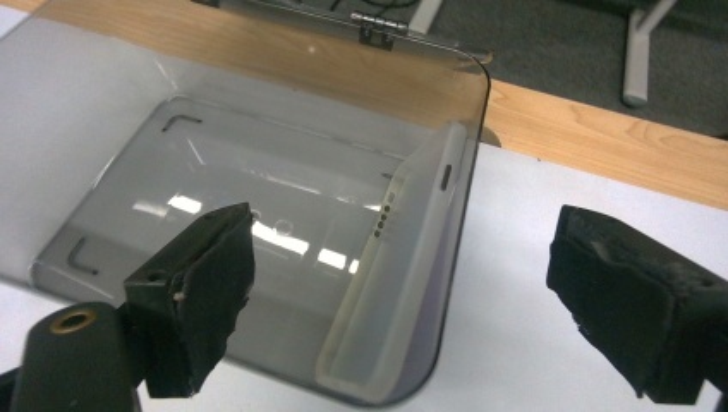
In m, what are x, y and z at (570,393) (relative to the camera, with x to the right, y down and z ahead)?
(0.116, 0.106, 0.207)

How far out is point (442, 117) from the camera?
30.2 centimetres

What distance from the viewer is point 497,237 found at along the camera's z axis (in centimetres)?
25.2

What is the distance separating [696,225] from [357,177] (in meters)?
0.25

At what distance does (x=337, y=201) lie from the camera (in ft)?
0.84

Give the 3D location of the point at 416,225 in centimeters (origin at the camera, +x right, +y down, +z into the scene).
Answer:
(3.6, 1.4, 25.2)

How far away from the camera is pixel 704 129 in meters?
1.15

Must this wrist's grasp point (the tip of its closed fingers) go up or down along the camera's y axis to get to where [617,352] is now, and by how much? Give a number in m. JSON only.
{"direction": "down", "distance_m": 0.023}

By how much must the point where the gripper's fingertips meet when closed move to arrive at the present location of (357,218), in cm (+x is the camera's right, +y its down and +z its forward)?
(-1.2, 0.3, 13.9)

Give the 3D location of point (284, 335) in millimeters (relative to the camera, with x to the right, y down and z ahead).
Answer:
(-45, 75, 213)

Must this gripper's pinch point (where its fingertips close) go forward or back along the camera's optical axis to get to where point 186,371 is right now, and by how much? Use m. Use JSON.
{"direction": "back", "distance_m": 0.049}

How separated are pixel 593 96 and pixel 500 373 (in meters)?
1.29

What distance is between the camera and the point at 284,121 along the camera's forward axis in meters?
0.29

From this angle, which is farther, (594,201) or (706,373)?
(594,201)

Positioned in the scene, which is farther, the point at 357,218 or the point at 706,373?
the point at 357,218

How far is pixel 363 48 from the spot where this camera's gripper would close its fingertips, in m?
0.13

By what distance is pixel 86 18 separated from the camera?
1.099 feet

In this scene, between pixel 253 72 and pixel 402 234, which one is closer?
pixel 402 234

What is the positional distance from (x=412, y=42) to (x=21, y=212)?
10.51 inches

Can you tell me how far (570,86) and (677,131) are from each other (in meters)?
1.03

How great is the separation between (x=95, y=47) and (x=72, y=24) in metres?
0.04

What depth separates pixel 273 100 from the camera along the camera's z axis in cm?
29.7

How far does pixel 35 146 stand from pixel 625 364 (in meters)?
0.35

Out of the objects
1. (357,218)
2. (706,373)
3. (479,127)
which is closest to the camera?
(706,373)

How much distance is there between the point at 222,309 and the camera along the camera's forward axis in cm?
7.5

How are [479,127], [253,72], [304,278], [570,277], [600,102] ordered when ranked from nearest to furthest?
[570,277] < [479,127] < [304,278] < [253,72] < [600,102]

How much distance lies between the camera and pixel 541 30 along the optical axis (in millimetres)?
1356
